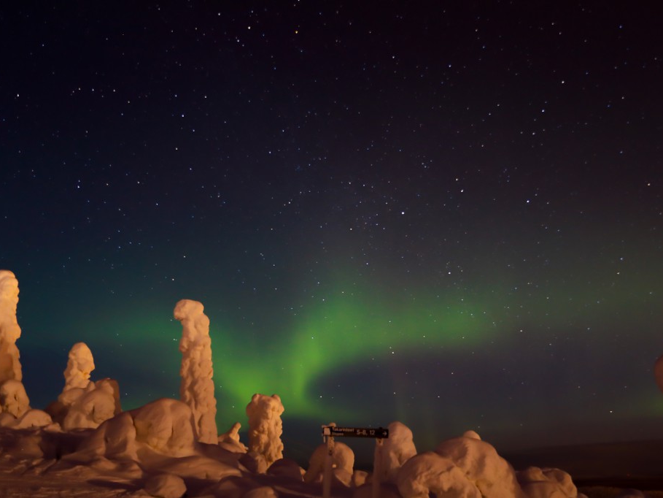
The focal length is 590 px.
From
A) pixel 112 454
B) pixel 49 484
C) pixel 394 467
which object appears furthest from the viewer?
pixel 394 467

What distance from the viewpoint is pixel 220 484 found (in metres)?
18.4

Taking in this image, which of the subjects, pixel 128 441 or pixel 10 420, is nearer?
pixel 128 441

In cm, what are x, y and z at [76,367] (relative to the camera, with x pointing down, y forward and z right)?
(808, 4080, -1733)

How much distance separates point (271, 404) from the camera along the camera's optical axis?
132 feet

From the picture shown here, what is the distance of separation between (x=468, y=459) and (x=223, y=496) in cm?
724

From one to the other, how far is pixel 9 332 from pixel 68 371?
14.8 ft

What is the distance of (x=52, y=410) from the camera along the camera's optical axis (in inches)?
1323

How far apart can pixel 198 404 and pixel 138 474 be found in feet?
48.6

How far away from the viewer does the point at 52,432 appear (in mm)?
26051

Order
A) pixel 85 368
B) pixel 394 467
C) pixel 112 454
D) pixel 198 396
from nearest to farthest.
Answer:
pixel 112 454 → pixel 394 467 → pixel 198 396 → pixel 85 368

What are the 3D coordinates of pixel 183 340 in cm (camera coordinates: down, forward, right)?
(552, 3593, -891)

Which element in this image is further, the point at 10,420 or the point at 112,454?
the point at 10,420

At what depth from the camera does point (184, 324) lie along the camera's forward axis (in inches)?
1419

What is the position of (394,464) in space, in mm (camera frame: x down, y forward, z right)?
(9529, 26108, 2810)

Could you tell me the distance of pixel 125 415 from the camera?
23005 mm

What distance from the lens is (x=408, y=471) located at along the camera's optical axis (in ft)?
52.2

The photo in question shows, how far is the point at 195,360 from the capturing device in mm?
35403

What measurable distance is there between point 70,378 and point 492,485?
107 ft

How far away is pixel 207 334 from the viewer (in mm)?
36203

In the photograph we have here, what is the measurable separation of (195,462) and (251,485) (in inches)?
166

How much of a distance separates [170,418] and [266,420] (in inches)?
701

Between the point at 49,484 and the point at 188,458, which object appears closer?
the point at 49,484
